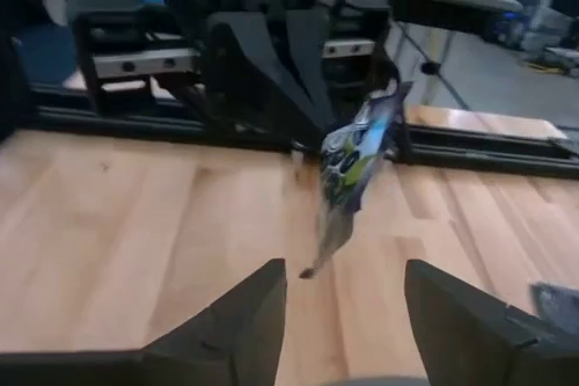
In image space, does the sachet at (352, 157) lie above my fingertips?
Yes.

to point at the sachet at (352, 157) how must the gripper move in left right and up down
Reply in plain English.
0.3 centimetres right and 2.6 centimetres up, then it's aligned.

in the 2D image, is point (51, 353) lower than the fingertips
Yes.

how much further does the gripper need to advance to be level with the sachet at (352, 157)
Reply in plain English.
It's 4.0 centimetres.

